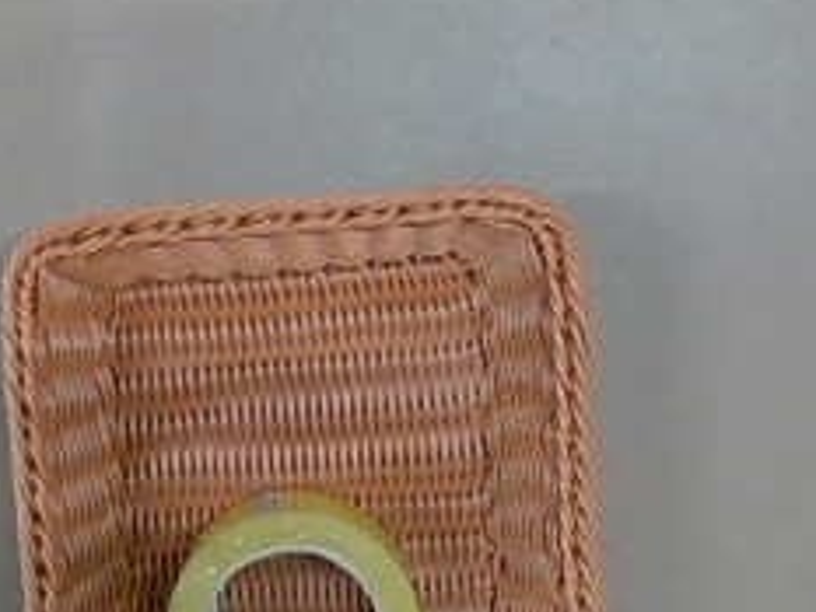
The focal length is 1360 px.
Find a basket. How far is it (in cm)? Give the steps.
Position in the image: (383, 351)
Edge pixels: (31, 609), (597, 573)
Span in the image = √((597 − 31)² + (609 − 573)²) = 567 px
True span ≈ 24.2 cm
Depth = focal length × true span / span in the image = 1360 × 24.2 / 567 = 58.0 cm
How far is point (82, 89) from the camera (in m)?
0.62
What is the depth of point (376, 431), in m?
0.63
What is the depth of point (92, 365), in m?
0.61
